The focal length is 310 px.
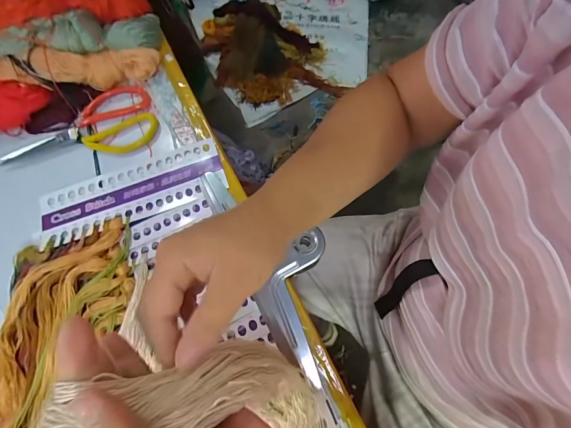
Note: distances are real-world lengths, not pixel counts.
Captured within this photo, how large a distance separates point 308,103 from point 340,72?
0.605ft

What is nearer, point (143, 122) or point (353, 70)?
point (143, 122)

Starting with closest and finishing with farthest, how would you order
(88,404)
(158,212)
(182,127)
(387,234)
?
1. (88,404)
2. (158,212)
3. (182,127)
4. (387,234)

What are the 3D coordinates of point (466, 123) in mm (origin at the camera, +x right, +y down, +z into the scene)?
(159, -80, 263)

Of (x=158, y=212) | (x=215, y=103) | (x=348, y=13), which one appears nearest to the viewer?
(x=158, y=212)

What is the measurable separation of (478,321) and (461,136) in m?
0.165

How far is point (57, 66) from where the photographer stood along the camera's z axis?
17.34 inches

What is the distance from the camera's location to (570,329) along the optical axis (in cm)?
17.9

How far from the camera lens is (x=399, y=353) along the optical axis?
0.389m

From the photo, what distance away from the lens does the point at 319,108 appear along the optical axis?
3.856 feet

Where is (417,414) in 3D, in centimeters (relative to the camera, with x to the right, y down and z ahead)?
(17.3, 26.2, 40.4)

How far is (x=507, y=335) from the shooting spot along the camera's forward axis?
8.90 inches

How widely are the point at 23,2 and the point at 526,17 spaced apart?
1.900ft

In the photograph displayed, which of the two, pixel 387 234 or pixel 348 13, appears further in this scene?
pixel 348 13

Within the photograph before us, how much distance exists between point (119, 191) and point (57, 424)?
33.6cm

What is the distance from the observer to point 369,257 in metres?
0.483

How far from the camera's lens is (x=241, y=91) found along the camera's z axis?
118.6 centimetres

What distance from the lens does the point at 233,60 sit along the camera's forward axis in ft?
3.989

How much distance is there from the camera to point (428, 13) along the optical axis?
49.56 inches

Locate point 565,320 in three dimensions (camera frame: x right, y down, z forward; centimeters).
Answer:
(17.2, 6.5, 18.3)

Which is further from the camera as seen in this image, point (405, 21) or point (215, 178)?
point (405, 21)

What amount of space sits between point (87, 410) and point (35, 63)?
1.594ft

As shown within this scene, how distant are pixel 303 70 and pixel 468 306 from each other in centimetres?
112.7
